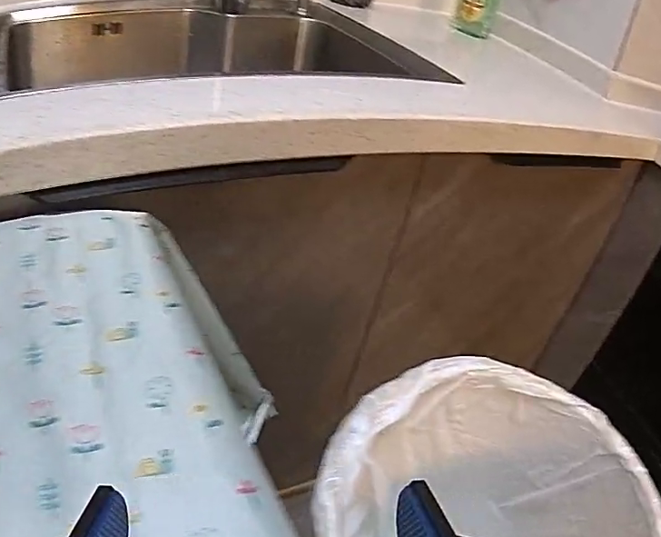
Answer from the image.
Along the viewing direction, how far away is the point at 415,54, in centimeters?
75.8 cm.
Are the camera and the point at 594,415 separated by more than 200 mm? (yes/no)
Yes.
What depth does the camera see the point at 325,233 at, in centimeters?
60.6 cm.
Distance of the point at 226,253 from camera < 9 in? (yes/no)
No.
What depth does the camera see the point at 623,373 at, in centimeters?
95.8 cm.
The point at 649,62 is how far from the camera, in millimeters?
897 mm.
